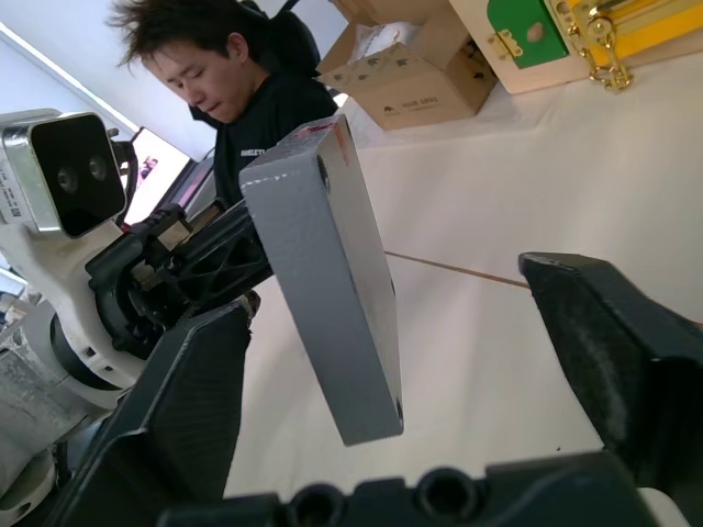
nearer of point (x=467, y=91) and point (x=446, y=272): point (x=446, y=272)
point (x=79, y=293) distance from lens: 153 millimetres
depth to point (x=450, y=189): 383 millimetres
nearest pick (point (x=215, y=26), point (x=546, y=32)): point (x=546, y=32)
